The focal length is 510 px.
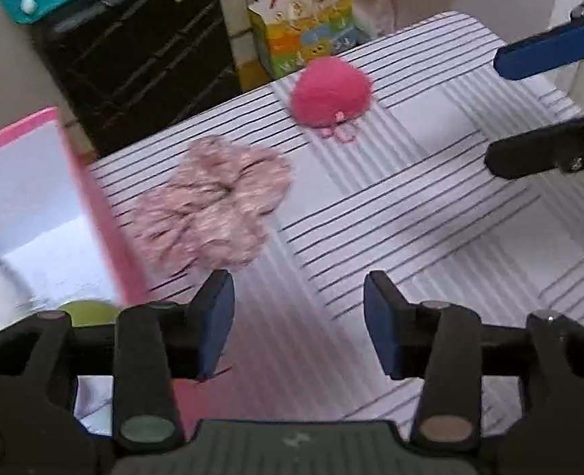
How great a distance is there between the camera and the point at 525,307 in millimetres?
317

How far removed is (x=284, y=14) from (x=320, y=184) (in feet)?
3.018

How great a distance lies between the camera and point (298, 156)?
395mm

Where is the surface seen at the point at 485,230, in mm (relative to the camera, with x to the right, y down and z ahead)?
(139, -2, 349)

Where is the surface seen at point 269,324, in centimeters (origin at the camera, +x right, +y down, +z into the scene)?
(-1.5, 5.8, 33.1)

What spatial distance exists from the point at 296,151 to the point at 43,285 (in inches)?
8.80

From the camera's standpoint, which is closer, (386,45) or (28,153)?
(28,153)

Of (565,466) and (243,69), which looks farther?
(243,69)

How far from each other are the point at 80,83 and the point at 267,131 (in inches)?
23.54

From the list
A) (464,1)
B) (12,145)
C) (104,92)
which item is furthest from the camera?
(464,1)

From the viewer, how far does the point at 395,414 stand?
29.5cm

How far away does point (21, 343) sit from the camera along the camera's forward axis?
8.8cm

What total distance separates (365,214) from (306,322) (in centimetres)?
9.1

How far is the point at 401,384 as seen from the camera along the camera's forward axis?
304 mm

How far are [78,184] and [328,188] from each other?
186 mm

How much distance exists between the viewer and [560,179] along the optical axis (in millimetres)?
362

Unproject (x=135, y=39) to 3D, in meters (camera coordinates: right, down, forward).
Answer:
(-0.288, -0.353, 0.843)

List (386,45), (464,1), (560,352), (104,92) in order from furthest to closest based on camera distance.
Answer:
(464,1) > (104,92) > (386,45) > (560,352)

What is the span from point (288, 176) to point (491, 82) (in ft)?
0.710

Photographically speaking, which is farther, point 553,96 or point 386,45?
point 386,45

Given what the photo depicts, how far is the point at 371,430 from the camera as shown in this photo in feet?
0.206

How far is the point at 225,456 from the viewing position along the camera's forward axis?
0.058 metres

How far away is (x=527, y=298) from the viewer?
12.61 inches
